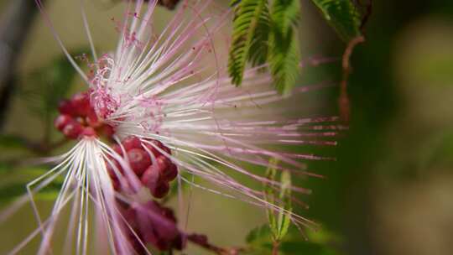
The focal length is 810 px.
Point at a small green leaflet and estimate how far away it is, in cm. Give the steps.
Pixel: (282, 200)
Opposite edges: (277, 159), (280, 240)
Apparent size = √((280 − 277)² + (240 − 159)²) = 81 px
Physical size ≈ 1.1 cm
Depth = focal length × physical size ÷ apparent size = 810 × 1.1 ÷ 81 = 11.0 cm
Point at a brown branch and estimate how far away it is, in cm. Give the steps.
Pixel: (345, 79)
Opposite edges: (341, 120), (352, 39)
Apparent size = √((352 − 341)² + (120 − 39)²) = 82 px
Physical size ≈ 1.2 cm
Depth = focal length × physical size ÷ apparent size = 810 × 1.2 ÷ 82 = 11.9 cm
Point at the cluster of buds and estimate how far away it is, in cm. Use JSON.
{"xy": [145, 164], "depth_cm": 11.0}
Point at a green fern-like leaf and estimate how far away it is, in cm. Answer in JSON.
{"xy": [260, 39], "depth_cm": 10.7}
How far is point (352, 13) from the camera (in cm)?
10.3
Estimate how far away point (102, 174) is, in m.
0.112
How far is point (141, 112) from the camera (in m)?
0.119
